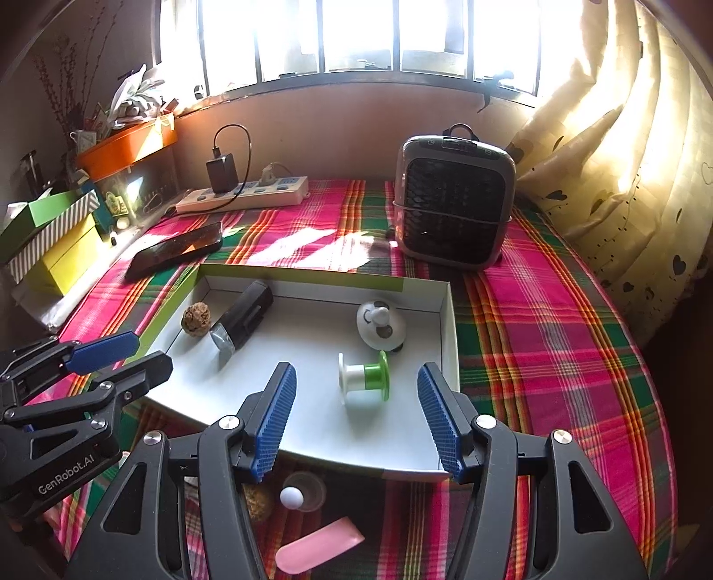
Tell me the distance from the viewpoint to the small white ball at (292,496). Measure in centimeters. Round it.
11 cm
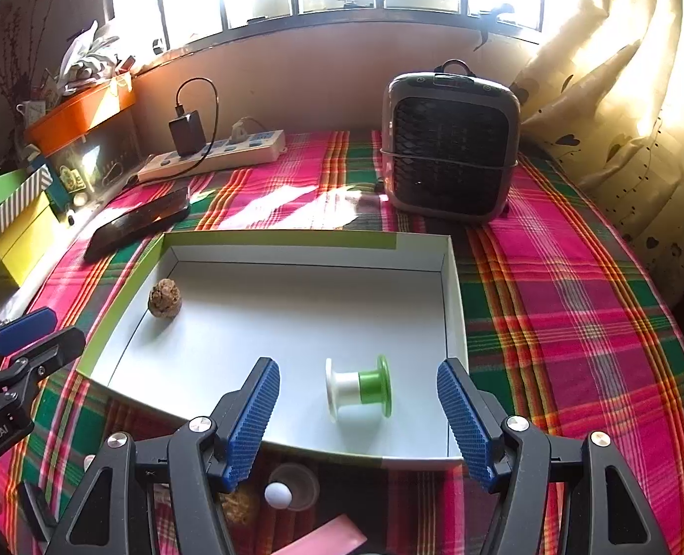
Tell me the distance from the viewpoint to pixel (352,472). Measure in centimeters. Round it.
13 cm
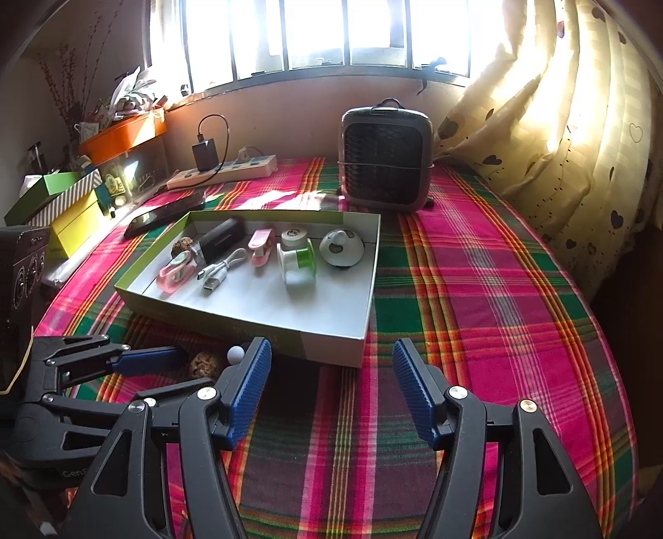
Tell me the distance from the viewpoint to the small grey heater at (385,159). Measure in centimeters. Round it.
27 cm
